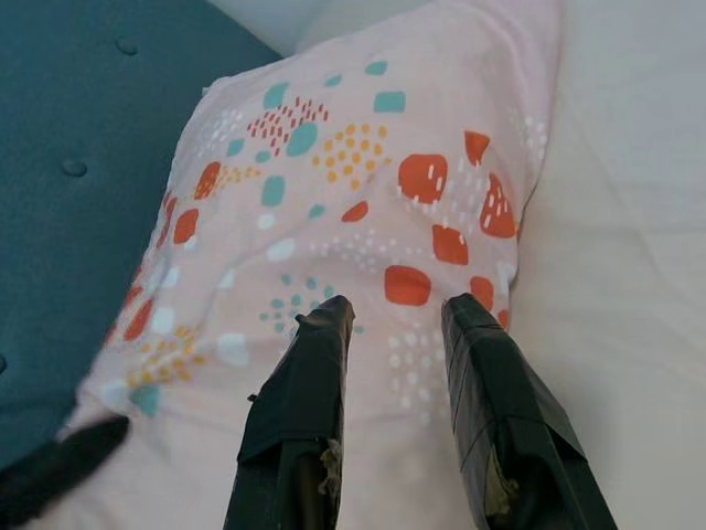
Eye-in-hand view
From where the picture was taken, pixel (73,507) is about 10.3 in away.
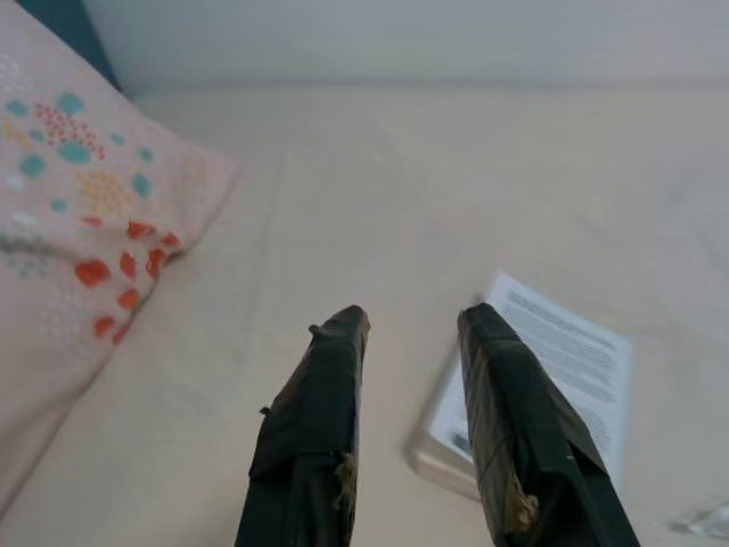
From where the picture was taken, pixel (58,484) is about 15.5 in away.
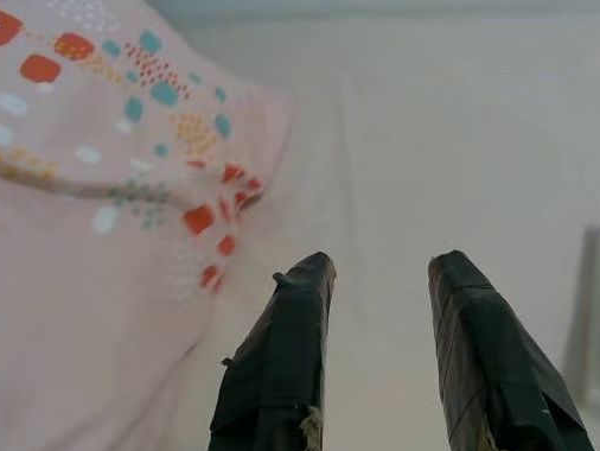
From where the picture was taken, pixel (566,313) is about 16.4 in away.
